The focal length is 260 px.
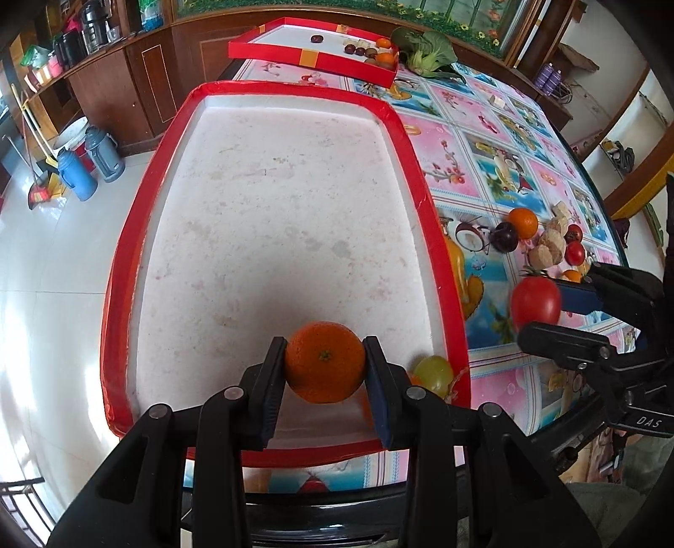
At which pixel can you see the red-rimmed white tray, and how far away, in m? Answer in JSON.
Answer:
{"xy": [126, 261], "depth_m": 0.121}

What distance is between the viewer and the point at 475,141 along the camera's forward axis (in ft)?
0.903

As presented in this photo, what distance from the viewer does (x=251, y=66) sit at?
26.9cm

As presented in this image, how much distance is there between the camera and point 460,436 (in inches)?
2.44

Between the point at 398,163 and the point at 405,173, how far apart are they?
0.017 m

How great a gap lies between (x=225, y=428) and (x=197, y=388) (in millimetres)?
78

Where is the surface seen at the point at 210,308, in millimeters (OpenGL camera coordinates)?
(-67, -19, -142)

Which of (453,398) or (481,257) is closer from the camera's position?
(453,398)

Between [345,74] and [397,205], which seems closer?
[397,205]

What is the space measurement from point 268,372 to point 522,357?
206mm

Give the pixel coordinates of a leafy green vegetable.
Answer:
[425,50]

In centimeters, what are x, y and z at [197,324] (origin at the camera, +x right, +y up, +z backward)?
(-7.4, -2.8, -13.7)

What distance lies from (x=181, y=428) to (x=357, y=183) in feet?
0.654

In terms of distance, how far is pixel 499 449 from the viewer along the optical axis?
46 mm

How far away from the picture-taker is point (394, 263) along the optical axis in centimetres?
17.8

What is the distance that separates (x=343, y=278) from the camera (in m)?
0.165

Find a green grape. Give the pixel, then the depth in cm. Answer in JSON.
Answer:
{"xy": [434, 373], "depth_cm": 13.3}

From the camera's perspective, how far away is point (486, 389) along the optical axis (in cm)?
15.3

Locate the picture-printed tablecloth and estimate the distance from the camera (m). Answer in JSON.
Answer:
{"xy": [484, 168], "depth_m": 0.254}

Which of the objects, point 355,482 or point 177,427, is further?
point 355,482

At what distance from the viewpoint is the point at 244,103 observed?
0.703ft
